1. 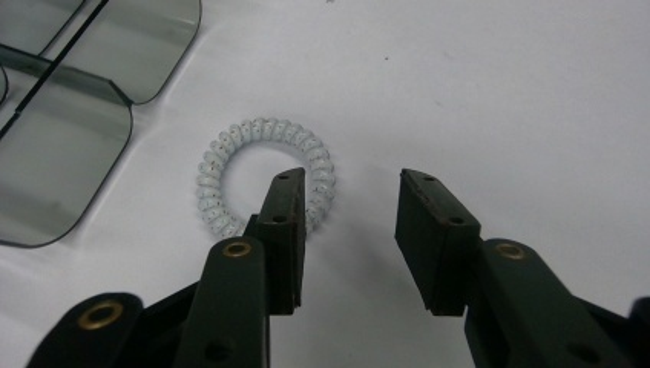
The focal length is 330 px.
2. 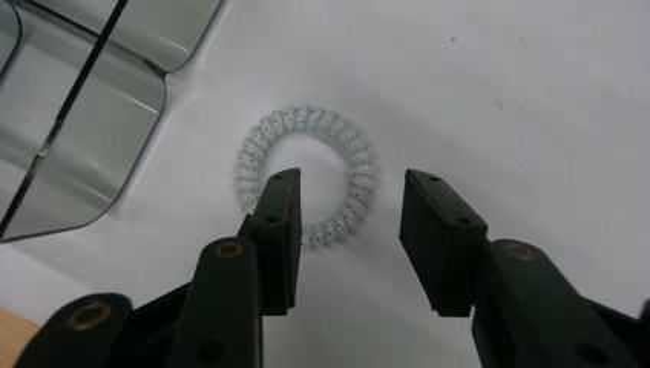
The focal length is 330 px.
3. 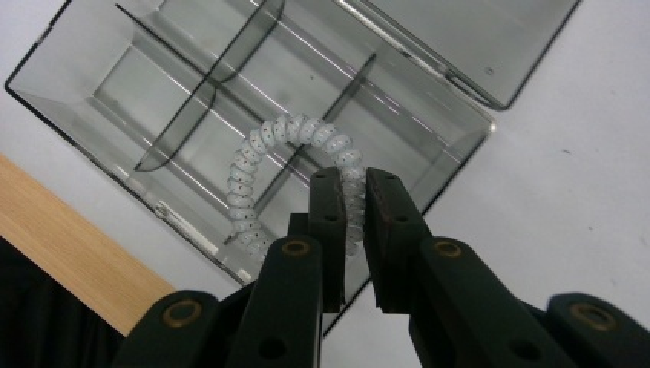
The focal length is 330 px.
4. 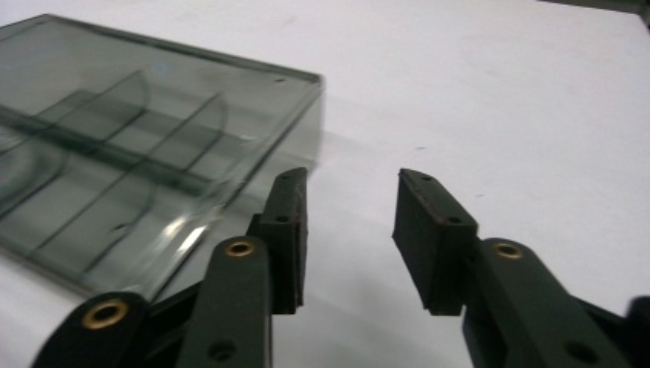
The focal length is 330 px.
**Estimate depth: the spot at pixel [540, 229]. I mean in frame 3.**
Depth: 18.0 cm.

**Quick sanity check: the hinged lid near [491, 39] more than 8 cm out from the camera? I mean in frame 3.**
yes

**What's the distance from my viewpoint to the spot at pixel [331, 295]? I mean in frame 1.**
Roughly 11.5 cm.

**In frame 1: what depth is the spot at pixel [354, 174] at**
Its depth is about 13.1 cm.

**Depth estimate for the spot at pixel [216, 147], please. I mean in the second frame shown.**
Somewhere near 12.7 cm.

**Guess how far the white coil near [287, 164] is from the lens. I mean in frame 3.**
Somewhere near 18.6 cm.

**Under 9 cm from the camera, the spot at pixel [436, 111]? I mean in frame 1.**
no

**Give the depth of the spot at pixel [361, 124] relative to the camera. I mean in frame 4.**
20.9 cm, roughly.

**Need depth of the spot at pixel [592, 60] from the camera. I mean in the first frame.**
15.1 cm from the camera.

